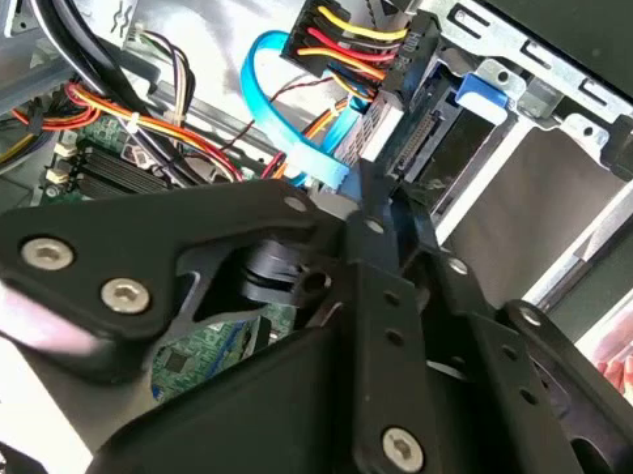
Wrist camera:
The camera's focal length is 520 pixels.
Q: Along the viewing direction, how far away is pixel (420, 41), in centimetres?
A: 13.8 centimetres
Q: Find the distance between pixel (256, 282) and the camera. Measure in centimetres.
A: 11.1 centimetres
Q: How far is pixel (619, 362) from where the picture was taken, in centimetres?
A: 42.7 centimetres
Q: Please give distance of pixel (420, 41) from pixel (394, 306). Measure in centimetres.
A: 8.1 centimetres
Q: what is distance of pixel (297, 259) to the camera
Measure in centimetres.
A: 10.9 centimetres
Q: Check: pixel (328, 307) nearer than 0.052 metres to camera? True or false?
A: false
